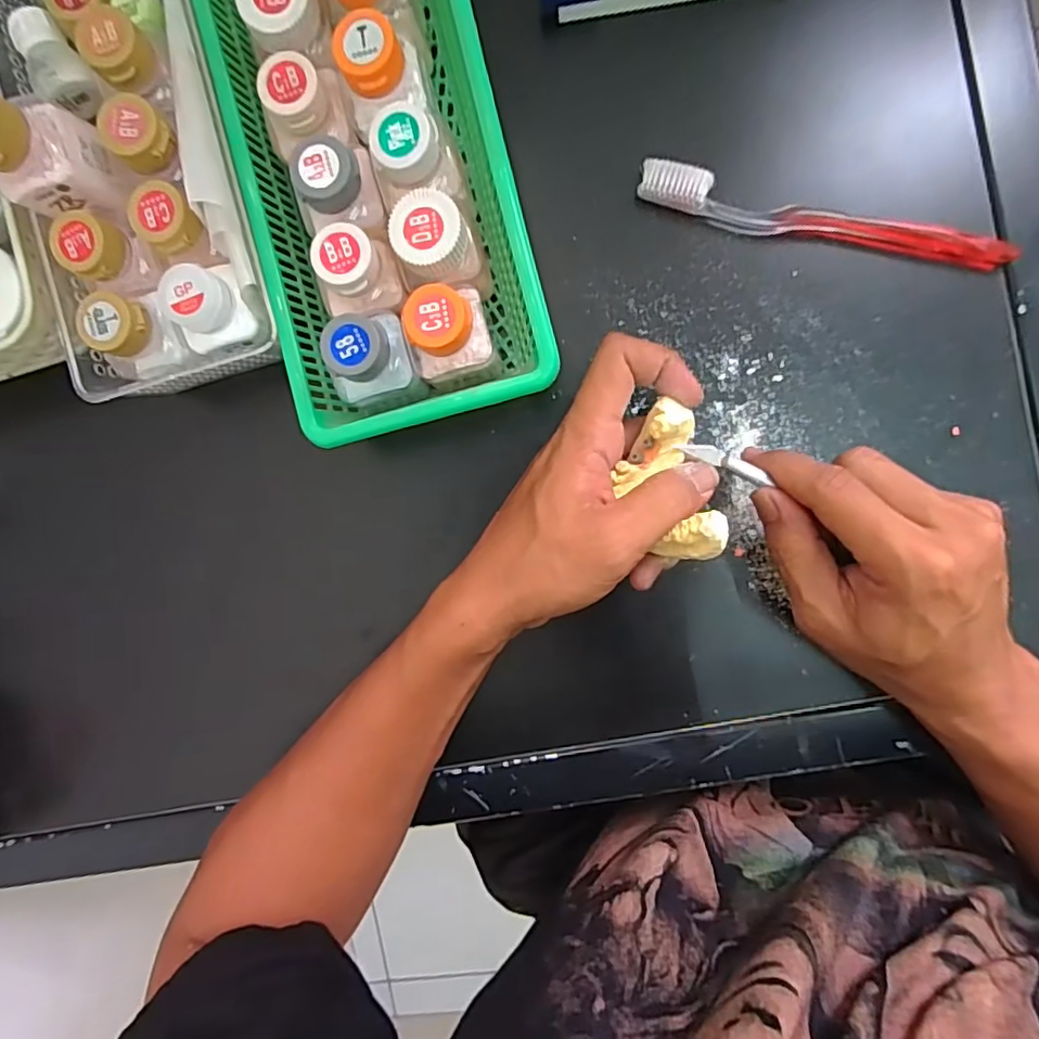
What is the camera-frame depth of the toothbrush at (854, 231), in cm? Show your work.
Opposite edges: (638, 181), (999, 268)
Real size parallel to the image plane ≈ 19.6 cm
Size in the image = √((999 − 638)² + (268 − 181)²) = 371 px
Focal length ≈ 600 px
Distance from the camera = focal length × real size / size in the image = 600 × 19.6 / 371 = 31.7 cm
